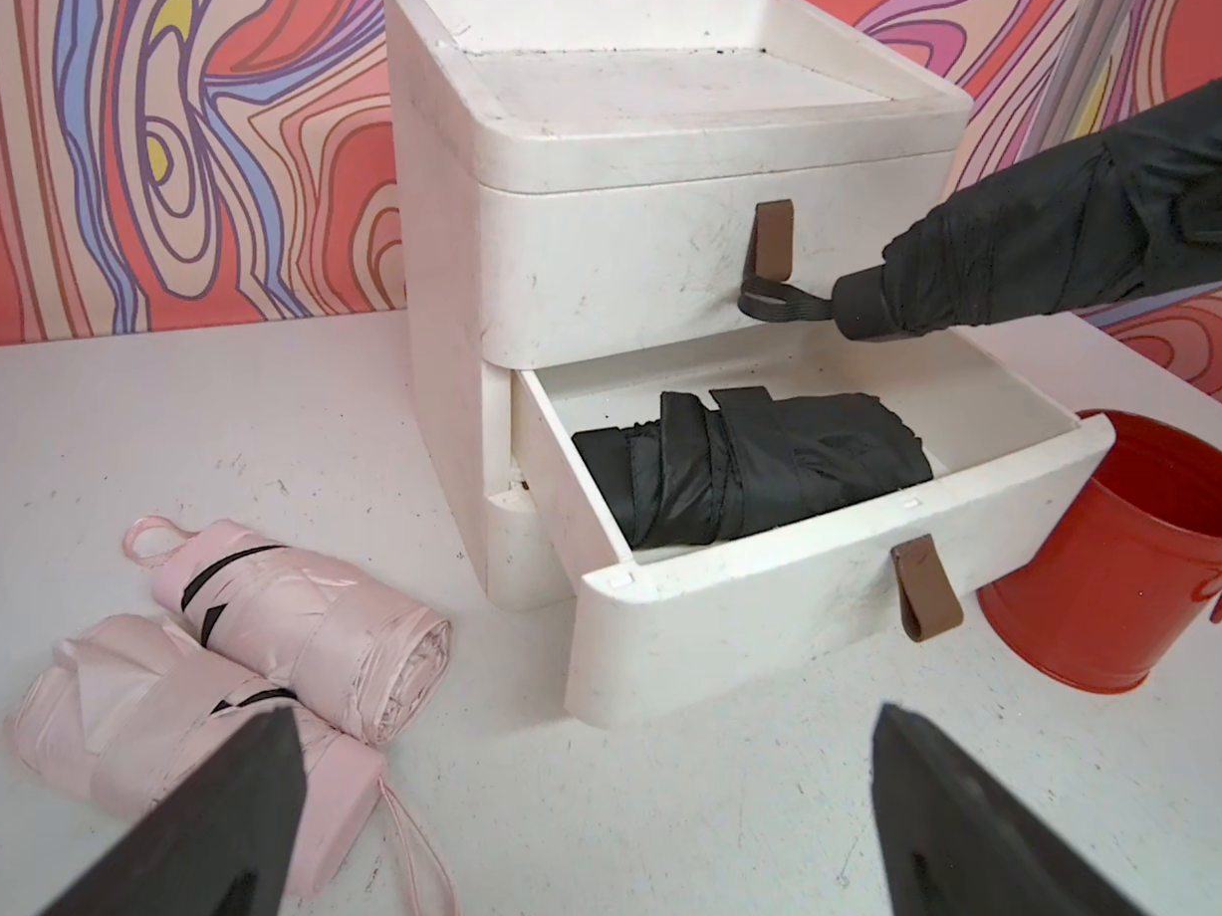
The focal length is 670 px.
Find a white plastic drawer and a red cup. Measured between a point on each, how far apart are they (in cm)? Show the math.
White plastic drawer: pixel (693, 621), depth ≈ 23.2 cm
Red cup: pixel (1158, 543), depth ≈ 31.9 cm
Offset in the image plane ≈ 23.7 cm
Depth offset = 31.9 − 23.2 = 8.7 cm
Distance = √(offset in the image plane² + depth offset²) = √(23.7² + 8.7²) = 25.2 cm
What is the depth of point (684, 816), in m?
0.300
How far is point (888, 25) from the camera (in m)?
0.685
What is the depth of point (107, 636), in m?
0.304
